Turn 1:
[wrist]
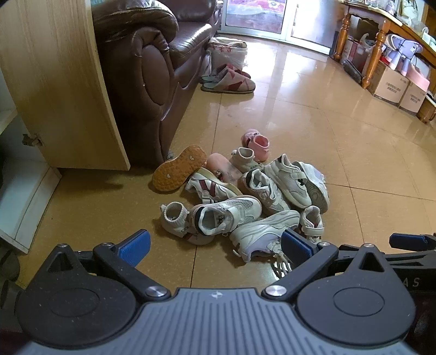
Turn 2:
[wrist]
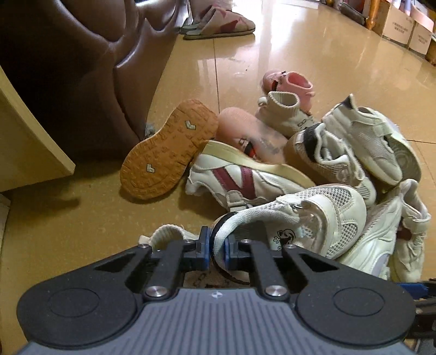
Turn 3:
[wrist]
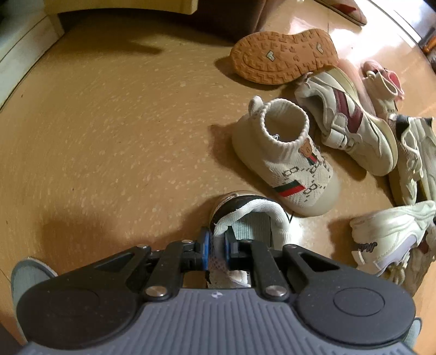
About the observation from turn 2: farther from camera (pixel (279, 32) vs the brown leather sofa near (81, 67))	Pixel (279, 32)
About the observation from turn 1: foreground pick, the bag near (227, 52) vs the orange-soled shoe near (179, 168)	The orange-soled shoe
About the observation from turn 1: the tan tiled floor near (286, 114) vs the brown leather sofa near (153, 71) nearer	The brown leather sofa
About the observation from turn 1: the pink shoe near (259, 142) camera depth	619 millimetres
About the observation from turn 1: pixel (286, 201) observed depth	507 millimetres
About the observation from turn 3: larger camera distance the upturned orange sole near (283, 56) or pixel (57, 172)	The upturned orange sole near (283, 56)
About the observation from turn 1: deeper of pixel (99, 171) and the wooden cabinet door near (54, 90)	Pixel (99, 171)
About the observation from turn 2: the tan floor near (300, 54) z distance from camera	484 millimetres
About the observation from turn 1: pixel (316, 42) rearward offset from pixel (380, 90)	523 millimetres
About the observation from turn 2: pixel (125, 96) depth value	249 millimetres
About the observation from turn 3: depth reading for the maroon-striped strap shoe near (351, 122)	188 millimetres
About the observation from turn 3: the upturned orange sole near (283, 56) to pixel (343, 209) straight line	202 millimetres
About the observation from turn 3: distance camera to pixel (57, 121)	195 millimetres
